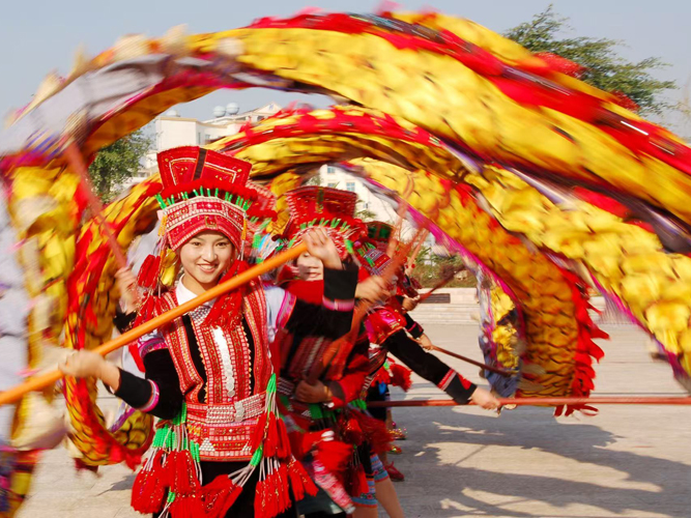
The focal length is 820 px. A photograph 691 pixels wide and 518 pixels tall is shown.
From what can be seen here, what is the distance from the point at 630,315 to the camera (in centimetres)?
245

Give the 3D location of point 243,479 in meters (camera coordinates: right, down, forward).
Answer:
(-0.33, 0.72, 2.66)

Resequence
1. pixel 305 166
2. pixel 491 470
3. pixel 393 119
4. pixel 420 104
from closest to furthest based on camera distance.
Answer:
1. pixel 420 104
2. pixel 393 119
3. pixel 305 166
4. pixel 491 470

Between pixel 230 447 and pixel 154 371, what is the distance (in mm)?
346

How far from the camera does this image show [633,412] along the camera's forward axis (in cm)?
753

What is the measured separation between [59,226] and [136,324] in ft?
1.45

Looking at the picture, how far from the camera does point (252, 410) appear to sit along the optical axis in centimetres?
269

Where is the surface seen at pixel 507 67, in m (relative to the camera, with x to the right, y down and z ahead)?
(0.44, -0.53, 2.24)

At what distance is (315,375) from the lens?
328 centimetres

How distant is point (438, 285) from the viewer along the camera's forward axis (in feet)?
17.6

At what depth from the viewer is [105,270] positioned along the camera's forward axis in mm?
3627

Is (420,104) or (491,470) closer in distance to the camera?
(420,104)

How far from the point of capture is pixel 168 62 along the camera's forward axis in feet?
8.42

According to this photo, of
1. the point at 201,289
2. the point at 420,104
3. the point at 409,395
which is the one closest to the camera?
the point at 420,104

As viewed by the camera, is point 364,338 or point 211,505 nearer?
point 211,505

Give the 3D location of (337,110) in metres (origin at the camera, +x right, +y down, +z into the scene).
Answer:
(-0.04, -0.69, 3.78)

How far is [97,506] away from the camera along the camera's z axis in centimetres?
489

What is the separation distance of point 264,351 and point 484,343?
9.94ft

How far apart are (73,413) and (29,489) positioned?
809 mm

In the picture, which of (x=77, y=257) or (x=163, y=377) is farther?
(x=77, y=257)

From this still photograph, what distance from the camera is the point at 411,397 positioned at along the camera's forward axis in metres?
8.59

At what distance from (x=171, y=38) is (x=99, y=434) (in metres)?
1.79

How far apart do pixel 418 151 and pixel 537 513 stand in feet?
8.32
